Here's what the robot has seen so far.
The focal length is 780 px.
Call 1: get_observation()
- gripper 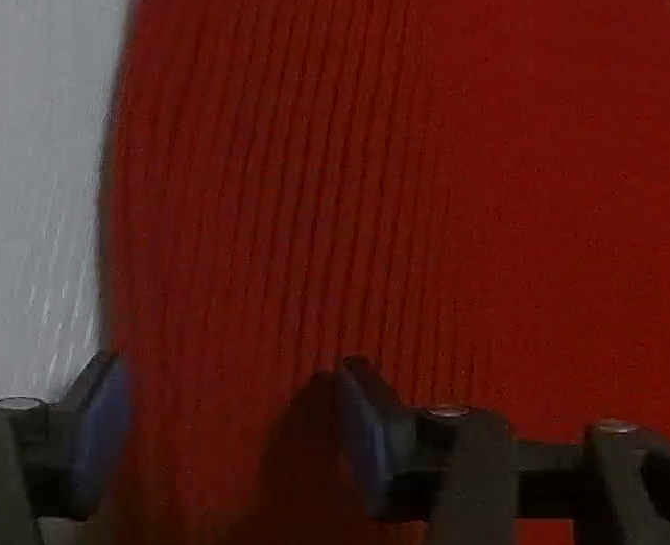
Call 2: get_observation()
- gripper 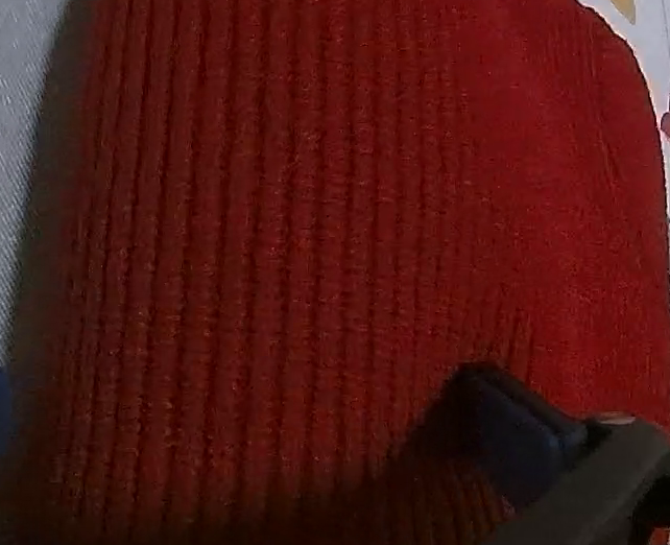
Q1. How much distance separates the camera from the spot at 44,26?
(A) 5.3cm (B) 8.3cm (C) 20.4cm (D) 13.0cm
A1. (C)

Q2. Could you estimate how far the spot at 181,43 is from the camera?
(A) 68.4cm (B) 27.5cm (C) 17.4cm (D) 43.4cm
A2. (C)

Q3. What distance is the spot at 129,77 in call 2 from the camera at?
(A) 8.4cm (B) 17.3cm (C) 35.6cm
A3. (B)

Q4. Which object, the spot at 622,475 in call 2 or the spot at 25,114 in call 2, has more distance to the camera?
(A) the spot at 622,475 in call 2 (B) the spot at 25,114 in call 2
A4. (B)

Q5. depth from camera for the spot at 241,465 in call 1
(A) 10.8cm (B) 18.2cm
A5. (B)

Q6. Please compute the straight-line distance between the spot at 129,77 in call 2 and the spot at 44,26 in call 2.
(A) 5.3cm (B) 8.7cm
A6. (A)

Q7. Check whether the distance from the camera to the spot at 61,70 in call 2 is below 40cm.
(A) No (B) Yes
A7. (B)

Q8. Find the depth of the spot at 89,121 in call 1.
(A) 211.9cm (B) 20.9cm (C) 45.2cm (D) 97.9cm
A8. (B)

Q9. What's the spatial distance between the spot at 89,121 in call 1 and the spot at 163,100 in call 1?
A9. 2.2cm

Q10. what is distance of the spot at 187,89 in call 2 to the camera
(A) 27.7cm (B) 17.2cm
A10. (B)

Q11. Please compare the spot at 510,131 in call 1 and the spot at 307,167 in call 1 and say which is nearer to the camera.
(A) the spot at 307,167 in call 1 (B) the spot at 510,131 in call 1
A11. (A)

